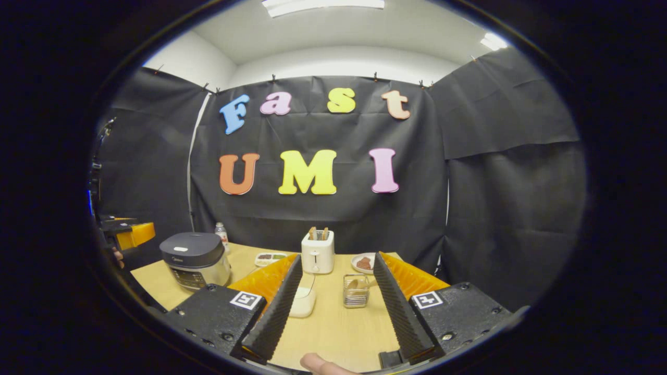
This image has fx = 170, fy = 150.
[request] Tell me the distance from the viewpoint to pixel (452, 212).
[reply] 88.6 centimeters
[request] From the viewpoint of this shot, is pixel (326, 139) under 43 centimeters away? Write 1 for yes and 0 for no.
[reply] 0
[request] Measure how far pixel (369, 173) and pixel (311, 79) are from each other.
[reply] 96.6 centimeters
[request] Could you estimate how far pixel (230, 124) is from the camera?
[reply] 98.1 centimeters
[request] Tell me how far into the scene pixel (398, 74) sits, measured from the camera.
[reply] 107.9 centimeters
